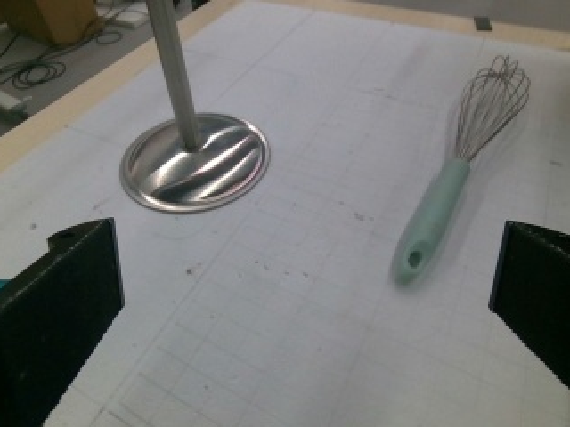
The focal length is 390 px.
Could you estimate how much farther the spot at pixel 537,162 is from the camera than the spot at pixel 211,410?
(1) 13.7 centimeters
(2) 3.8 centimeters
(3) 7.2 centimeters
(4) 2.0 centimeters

1

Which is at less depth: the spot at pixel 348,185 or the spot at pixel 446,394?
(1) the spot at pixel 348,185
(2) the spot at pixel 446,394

2

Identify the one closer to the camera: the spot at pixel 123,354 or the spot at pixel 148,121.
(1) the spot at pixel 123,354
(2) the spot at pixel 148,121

1

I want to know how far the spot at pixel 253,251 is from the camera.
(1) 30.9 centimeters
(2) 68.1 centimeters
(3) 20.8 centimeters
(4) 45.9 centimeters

1

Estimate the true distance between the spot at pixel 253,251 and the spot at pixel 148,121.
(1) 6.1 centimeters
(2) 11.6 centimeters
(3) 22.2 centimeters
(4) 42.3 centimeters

3

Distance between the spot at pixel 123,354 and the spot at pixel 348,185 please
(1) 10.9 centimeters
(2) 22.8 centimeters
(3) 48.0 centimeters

2

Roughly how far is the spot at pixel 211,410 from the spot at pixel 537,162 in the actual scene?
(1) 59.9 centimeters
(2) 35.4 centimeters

2

